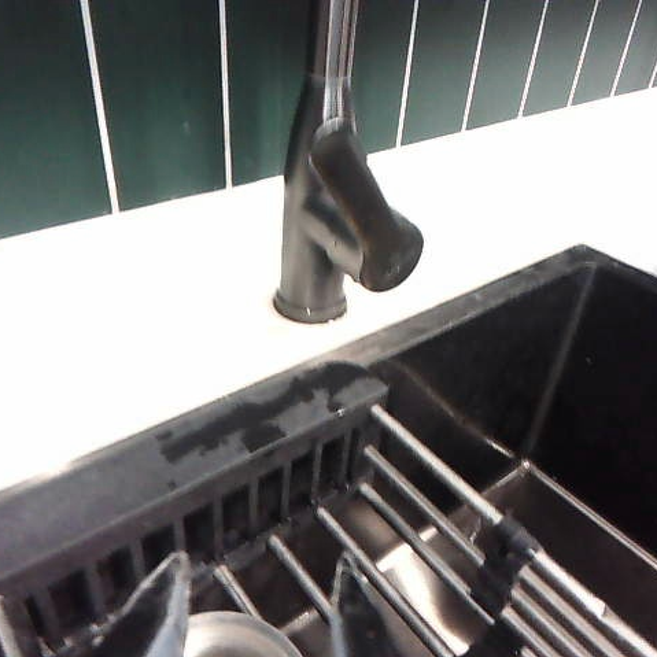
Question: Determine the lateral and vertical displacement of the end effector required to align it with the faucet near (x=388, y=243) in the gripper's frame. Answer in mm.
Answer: Right by 39 millimetres, down by 29 millimetres.

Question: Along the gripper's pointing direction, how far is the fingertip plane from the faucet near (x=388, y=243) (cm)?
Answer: 21.8 centimetres.

